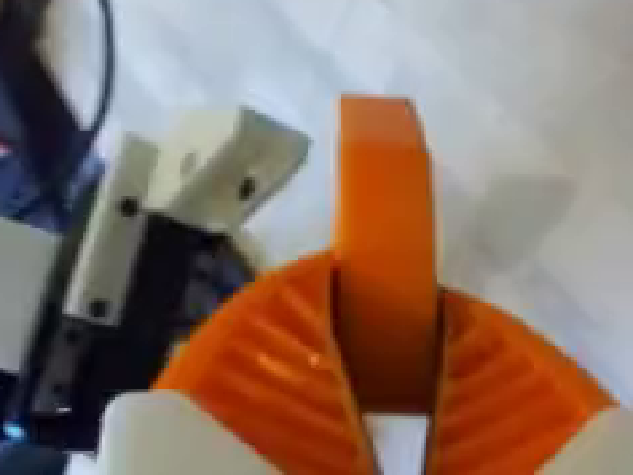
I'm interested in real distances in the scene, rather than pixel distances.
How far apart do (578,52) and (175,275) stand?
202 mm

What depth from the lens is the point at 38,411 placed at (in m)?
0.368

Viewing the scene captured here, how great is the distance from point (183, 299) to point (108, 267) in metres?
0.036

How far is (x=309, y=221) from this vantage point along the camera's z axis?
0.594 meters

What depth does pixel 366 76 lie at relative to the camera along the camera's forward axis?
1.841ft

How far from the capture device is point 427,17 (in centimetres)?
52.2

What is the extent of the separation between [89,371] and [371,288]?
9.14 inches

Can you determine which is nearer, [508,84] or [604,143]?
[604,143]

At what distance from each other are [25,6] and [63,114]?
44.1cm

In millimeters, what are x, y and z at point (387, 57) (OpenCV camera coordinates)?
(40, -100, 547)

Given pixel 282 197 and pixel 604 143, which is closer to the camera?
pixel 604 143

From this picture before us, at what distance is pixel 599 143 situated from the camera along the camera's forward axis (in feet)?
1.369

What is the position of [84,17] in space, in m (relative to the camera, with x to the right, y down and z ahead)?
(-0.210, -0.201, 0.921)

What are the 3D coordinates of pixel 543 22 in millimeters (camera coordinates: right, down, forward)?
(106, -100, 452)

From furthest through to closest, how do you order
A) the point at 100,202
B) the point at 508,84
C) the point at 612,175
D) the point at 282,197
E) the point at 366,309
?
1. the point at 282,197
2. the point at 508,84
3. the point at 612,175
4. the point at 100,202
5. the point at 366,309

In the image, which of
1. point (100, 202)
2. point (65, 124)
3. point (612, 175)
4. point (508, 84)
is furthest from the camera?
point (65, 124)

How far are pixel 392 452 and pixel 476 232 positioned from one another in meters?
0.125

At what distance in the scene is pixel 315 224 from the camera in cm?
58.8

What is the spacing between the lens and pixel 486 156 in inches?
18.65

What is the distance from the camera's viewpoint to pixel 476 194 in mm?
478

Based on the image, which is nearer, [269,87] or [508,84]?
[508,84]

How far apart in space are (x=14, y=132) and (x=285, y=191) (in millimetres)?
457

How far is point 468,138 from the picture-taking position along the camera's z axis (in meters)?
0.486
